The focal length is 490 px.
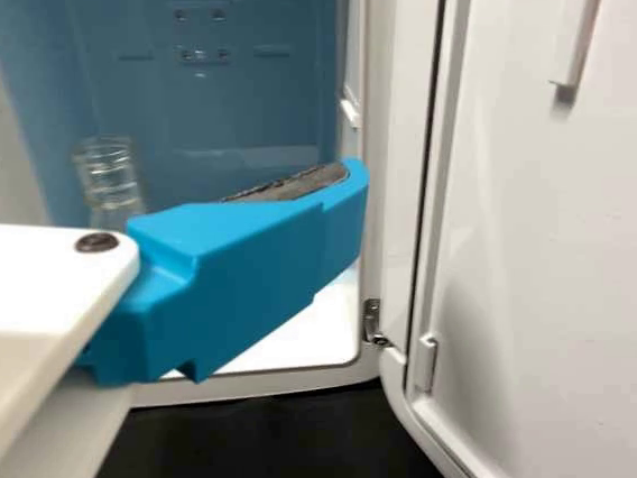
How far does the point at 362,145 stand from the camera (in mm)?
254

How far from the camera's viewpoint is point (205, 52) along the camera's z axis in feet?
1.357

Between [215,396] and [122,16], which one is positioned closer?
[215,396]

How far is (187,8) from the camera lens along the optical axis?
15.55 inches

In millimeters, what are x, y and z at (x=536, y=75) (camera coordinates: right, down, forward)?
(75, -56, 166)

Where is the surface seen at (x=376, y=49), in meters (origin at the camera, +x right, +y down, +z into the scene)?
(0.027, -0.089, 0.228)

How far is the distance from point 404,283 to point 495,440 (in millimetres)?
88

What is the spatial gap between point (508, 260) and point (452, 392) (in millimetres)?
97

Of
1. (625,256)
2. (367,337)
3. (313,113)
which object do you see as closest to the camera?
(625,256)

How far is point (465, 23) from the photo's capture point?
0.186 meters

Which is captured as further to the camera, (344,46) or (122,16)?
(122,16)

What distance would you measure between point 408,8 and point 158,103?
11.32 inches

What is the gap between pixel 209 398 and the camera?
338 mm

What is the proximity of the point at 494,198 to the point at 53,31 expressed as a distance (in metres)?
0.340

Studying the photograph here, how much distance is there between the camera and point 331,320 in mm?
363

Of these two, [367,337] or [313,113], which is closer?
[367,337]

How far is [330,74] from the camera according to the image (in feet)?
1.406

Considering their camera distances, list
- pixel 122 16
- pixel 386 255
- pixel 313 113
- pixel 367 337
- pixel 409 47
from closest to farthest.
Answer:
pixel 409 47
pixel 386 255
pixel 367 337
pixel 122 16
pixel 313 113

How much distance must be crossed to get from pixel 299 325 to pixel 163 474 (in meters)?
0.126

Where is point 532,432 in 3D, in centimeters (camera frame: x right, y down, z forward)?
(9.4, 8.5, 21.5)

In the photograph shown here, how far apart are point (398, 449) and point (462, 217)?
167mm

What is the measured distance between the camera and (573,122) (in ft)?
0.519

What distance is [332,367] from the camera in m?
0.332
